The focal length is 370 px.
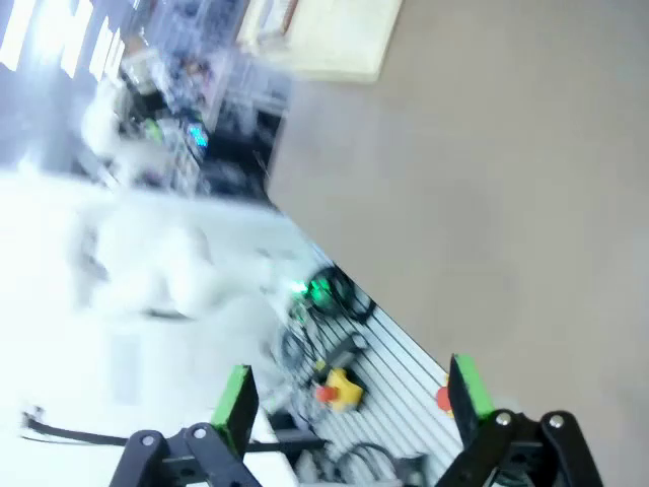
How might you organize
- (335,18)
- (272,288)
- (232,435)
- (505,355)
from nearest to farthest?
(232,435)
(505,355)
(335,18)
(272,288)

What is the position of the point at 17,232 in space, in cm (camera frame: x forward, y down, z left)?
(145.4, -9.4, 160.2)

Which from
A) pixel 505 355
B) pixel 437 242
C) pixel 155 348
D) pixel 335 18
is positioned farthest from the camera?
pixel 155 348

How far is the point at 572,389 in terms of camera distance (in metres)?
0.307

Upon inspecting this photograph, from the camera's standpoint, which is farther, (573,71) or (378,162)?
(378,162)

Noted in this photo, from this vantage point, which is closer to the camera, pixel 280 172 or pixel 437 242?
pixel 437 242

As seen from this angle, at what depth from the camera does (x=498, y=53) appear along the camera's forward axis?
42.3 centimetres

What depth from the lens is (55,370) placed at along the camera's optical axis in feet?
5.658

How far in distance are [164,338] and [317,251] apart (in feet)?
4.893

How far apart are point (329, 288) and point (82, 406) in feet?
6.691

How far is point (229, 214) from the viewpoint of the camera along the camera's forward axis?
2.145 metres

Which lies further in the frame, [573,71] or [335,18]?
[335,18]

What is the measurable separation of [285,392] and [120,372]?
1.459 meters

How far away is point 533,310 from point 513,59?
332 millimetres

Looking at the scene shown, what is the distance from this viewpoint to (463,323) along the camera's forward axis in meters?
0.454

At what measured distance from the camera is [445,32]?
51.0cm

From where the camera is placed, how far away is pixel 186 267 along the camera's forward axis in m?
0.824

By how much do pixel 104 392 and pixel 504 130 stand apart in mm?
2451

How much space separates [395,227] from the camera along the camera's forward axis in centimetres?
59.0

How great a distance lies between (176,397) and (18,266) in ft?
4.320

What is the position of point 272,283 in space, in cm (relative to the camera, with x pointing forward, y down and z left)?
(95.5, 8.7, 12.9)

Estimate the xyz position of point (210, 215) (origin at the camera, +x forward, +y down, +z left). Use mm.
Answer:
(2066, -205, 649)

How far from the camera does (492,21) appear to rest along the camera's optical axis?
428mm
